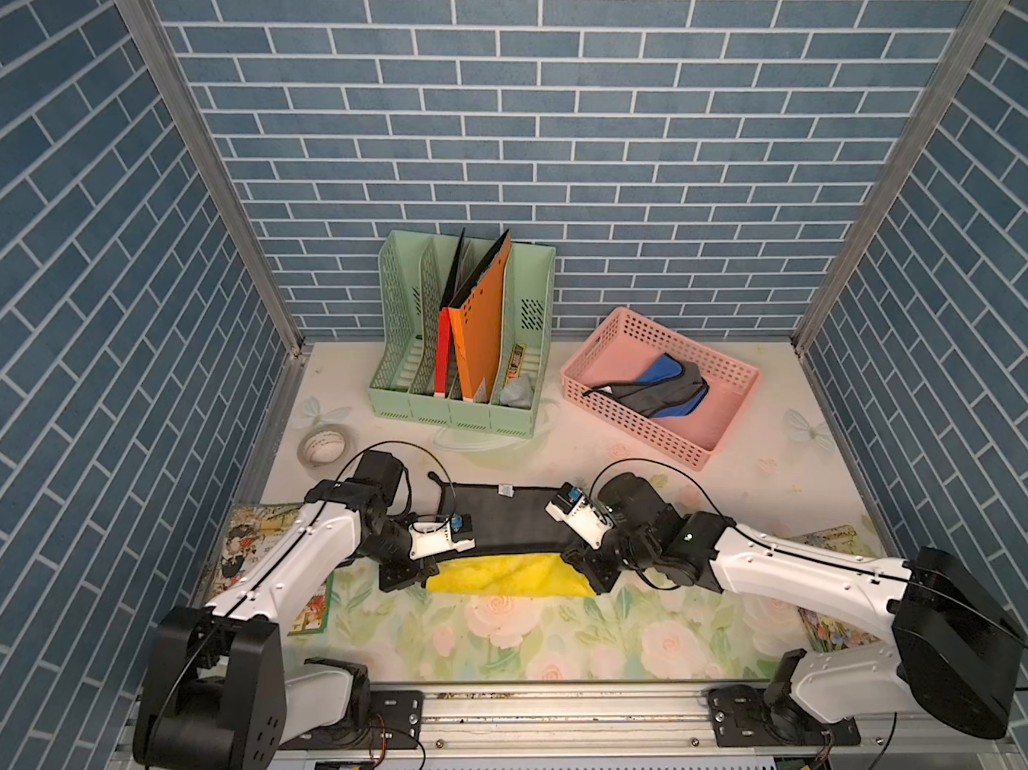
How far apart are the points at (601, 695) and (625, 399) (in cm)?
51.6
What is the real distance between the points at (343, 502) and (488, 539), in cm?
36.8
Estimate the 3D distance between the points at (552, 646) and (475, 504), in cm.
26.7
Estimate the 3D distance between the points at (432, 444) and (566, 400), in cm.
29.0
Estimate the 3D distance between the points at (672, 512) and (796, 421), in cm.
57.8
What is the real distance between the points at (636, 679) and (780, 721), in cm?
20.1
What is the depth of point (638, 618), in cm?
84.5
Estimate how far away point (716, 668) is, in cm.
80.0
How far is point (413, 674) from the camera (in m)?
0.791
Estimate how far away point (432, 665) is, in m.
0.803
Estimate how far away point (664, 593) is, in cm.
86.9
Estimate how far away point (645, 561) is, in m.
0.686
